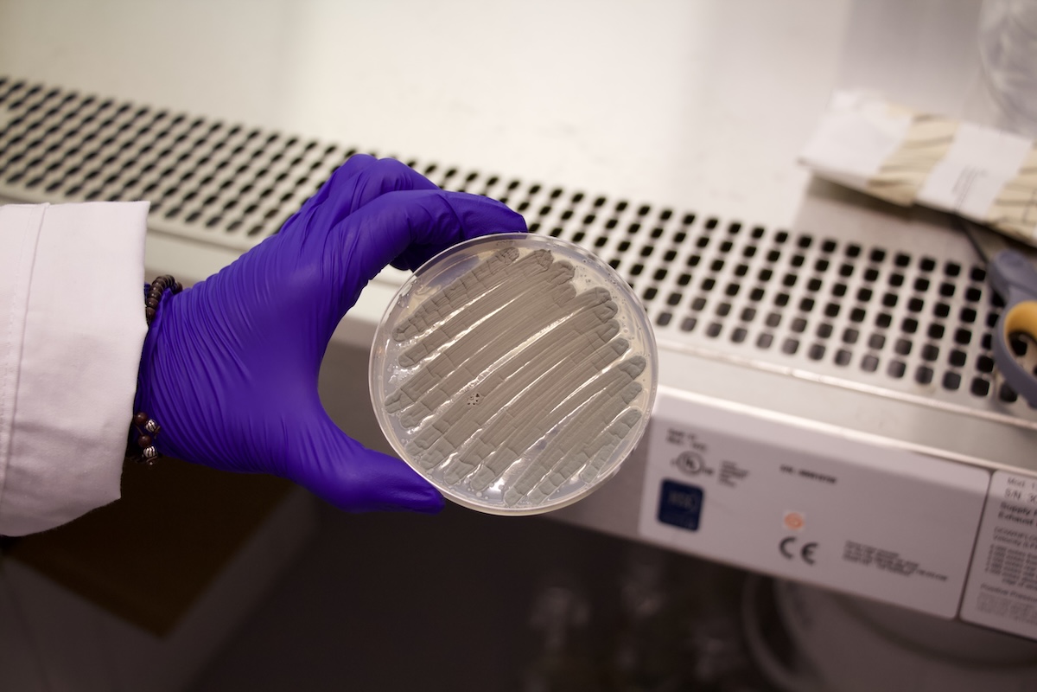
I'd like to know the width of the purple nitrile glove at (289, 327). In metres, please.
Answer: 0.107 m
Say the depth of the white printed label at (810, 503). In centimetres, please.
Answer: 39.7 cm
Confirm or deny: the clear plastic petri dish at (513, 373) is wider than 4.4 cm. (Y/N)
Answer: Y
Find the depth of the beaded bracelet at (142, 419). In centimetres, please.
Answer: 39.9 cm
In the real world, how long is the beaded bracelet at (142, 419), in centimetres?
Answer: 6.5 cm
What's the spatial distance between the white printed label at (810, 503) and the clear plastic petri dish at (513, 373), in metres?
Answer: 0.110 m
